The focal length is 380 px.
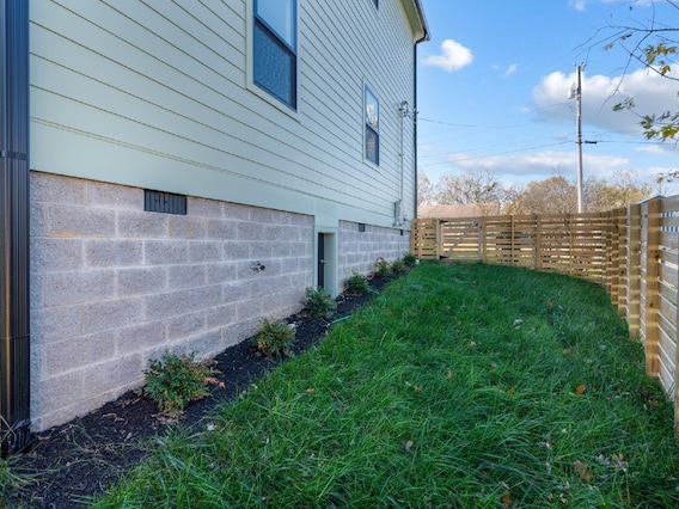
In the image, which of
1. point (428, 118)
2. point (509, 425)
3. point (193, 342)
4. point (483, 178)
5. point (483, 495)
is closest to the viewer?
point (483, 495)

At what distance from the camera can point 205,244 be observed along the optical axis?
308 centimetres

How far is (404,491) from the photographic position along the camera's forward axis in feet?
5.47

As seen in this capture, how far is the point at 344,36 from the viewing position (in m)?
6.02

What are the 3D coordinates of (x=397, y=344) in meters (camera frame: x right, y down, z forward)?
(0.52, 0.81, 3.39)

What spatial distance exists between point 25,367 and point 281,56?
378 centimetres

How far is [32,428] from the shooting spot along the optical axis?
1901 millimetres

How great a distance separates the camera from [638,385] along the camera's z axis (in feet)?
9.80

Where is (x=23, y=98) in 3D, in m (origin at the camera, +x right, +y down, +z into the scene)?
(-1.55, -0.77, 1.82)

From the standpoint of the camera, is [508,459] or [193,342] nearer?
[508,459]

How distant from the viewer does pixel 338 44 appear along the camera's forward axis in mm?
5776

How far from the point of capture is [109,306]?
2.30m

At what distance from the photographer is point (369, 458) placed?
72.5 inches

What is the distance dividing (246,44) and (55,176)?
7.56 ft

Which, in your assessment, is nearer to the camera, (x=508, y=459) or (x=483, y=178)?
(x=508, y=459)

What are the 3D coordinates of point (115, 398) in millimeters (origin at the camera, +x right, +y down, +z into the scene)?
(-1410, 905, 2338)

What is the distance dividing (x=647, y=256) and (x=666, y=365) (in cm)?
96

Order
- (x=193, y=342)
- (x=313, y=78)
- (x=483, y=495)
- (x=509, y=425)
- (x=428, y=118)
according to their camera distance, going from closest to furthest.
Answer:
1. (x=483, y=495)
2. (x=509, y=425)
3. (x=193, y=342)
4. (x=313, y=78)
5. (x=428, y=118)

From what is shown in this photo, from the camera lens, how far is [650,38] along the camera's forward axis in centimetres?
330

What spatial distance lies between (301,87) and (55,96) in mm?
3058

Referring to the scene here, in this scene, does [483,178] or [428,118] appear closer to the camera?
[428,118]

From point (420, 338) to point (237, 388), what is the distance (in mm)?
1891

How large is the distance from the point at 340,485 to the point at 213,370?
4.56ft
